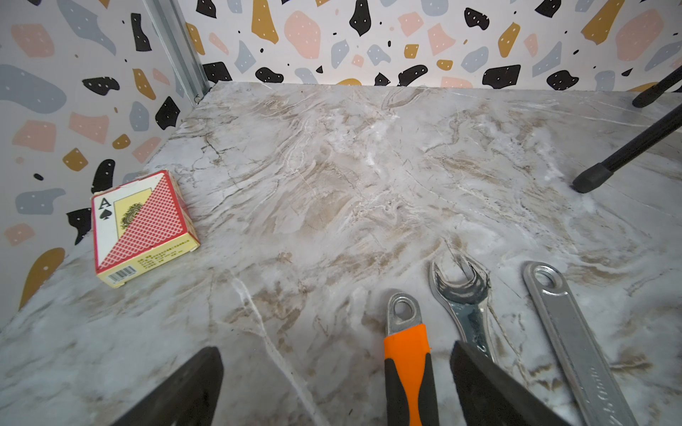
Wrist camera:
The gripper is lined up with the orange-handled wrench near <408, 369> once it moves 0.041 m to the right and 0.046 m down.
